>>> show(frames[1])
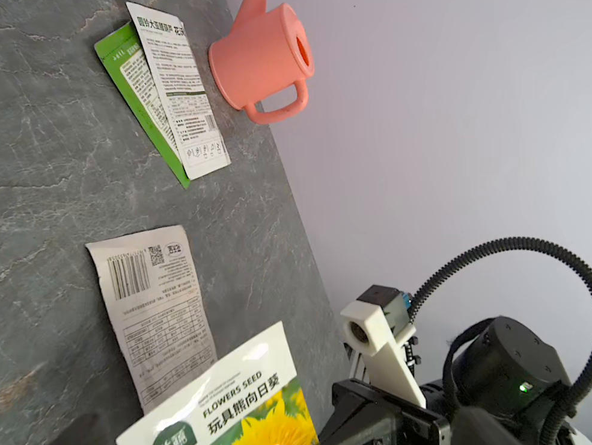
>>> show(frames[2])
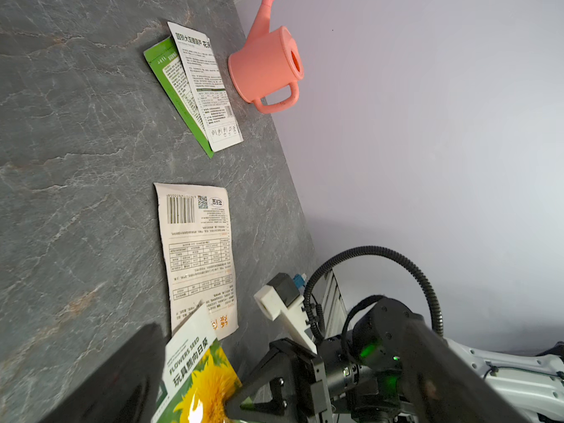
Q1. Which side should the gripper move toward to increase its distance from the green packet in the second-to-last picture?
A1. Right.

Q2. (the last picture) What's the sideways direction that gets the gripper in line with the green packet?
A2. Left.

